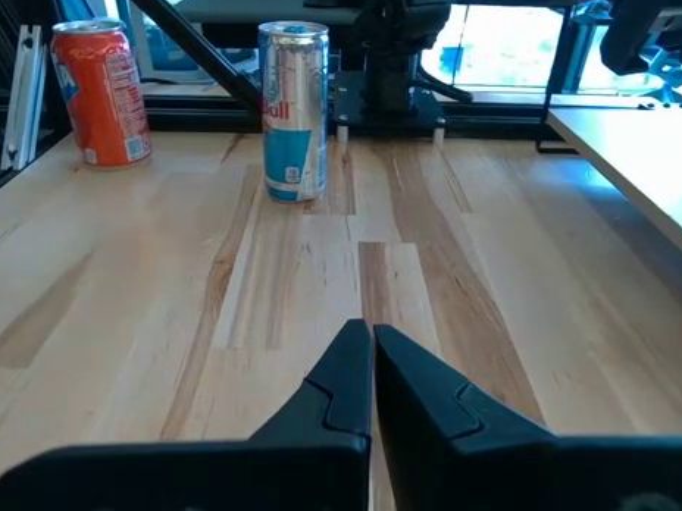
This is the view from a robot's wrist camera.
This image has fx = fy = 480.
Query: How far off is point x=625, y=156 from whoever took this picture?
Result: Close to 40.4 cm.
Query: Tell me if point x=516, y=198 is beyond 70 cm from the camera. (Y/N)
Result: N
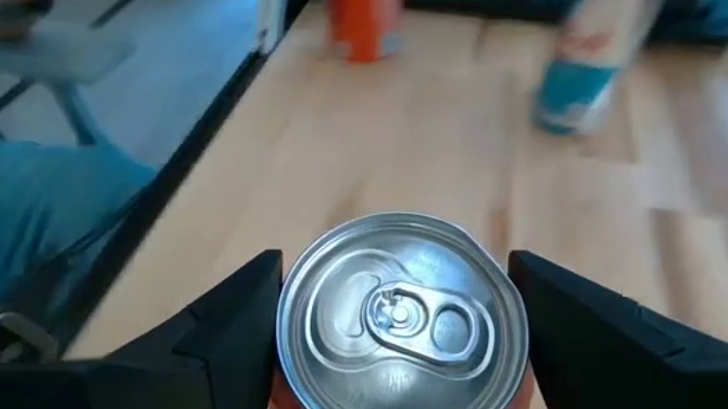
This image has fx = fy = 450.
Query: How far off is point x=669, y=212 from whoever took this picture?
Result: Close to 29.5 cm.
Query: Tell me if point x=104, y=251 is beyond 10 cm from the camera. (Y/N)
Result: Y
